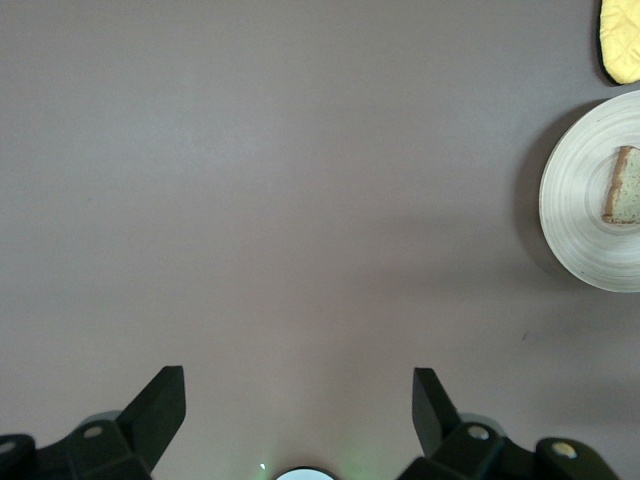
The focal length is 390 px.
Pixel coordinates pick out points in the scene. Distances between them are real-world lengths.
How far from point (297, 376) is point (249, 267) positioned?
208 millimetres

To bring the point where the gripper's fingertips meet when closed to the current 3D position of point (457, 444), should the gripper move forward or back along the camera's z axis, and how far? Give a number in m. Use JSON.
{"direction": "back", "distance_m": 0.061}

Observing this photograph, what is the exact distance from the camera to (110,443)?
10.1 centimetres

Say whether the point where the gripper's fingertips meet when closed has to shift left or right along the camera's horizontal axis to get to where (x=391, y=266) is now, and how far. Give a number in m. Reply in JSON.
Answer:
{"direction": "right", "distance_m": 0.122}

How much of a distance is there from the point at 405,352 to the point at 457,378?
104 millimetres

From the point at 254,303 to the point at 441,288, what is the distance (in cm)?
31.1

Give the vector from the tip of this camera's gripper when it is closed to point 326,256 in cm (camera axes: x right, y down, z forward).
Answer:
(1.6, -4.2, 46.7)

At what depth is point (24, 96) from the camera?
0.590 m

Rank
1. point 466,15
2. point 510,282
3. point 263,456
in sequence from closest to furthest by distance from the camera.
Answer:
point 466,15
point 510,282
point 263,456

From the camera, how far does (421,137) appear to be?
597 millimetres

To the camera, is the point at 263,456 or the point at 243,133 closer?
the point at 243,133

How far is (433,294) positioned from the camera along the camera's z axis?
64.3 centimetres

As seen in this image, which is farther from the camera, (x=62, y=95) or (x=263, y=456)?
(x=263, y=456)

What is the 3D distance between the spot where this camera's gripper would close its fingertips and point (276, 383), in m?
0.544

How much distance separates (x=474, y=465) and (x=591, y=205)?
2.101 feet

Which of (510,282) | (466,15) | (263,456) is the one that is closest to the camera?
(466,15)

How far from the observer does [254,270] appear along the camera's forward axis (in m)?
0.636

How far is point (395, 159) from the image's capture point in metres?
0.603

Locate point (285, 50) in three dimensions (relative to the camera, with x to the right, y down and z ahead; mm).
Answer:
(-56, -289, 575)

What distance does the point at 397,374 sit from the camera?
2.194 feet

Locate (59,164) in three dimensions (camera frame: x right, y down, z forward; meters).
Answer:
(-0.417, -0.126, 0.608)

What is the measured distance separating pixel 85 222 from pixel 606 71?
2.775ft

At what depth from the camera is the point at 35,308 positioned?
0.651 meters

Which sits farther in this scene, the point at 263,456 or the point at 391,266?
the point at 263,456

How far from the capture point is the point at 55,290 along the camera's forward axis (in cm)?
64.5

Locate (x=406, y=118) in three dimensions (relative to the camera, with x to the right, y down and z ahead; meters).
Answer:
(0.128, -0.193, 0.592)

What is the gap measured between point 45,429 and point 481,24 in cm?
99.3
